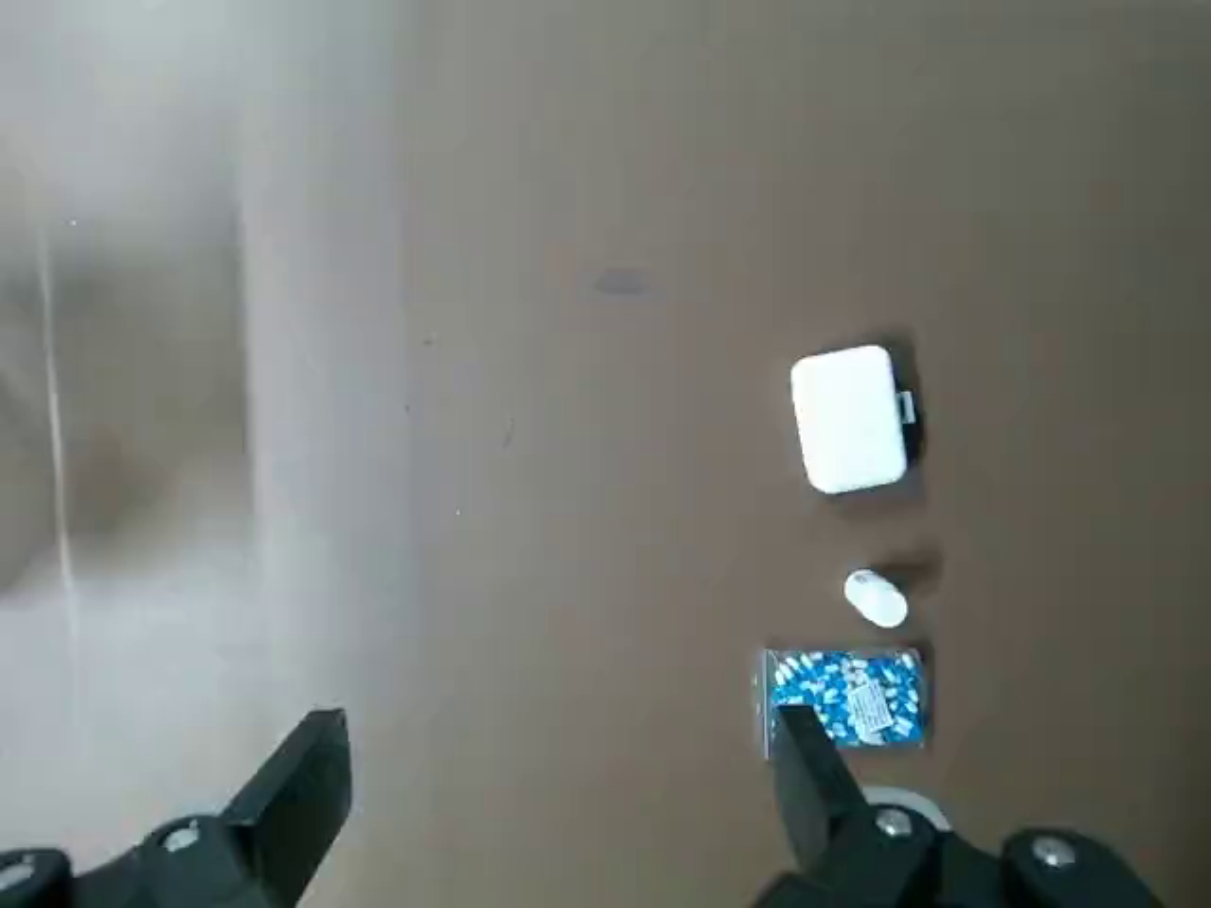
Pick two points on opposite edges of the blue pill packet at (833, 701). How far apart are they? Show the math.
Physical size ≈ 13.4 cm
Edges: (768, 703), (926, 699)
Size in pixels = √((926 - 768)² + (703 - 699)²) = 158 px
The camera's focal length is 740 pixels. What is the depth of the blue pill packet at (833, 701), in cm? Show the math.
Distance from the camera = focal length × physical size / size in pixels = 740 × 13.4 / 158 = 62.8 cm
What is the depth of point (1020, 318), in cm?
59.0
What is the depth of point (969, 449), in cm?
60.0
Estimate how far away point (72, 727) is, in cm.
63.1
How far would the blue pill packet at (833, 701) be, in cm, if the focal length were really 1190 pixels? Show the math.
Distance from the camera = focal length × physical size / size in pixels = 1190 × 13.4 / 158 = 100.9 cm
